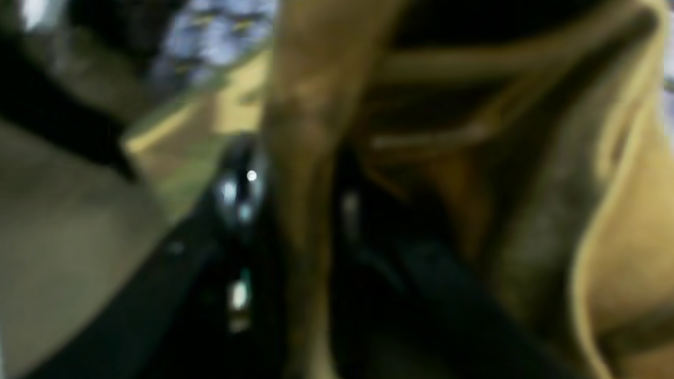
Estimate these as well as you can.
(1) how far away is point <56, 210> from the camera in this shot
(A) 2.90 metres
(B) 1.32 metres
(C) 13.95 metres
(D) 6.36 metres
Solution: B
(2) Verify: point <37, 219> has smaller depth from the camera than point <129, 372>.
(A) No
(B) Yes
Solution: A
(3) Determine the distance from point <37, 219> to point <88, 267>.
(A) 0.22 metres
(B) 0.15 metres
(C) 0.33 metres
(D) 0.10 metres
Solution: A
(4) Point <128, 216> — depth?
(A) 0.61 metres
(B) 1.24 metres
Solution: B
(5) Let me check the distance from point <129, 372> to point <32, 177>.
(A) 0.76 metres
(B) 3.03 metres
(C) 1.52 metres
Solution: C
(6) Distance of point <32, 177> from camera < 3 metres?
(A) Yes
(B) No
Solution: A
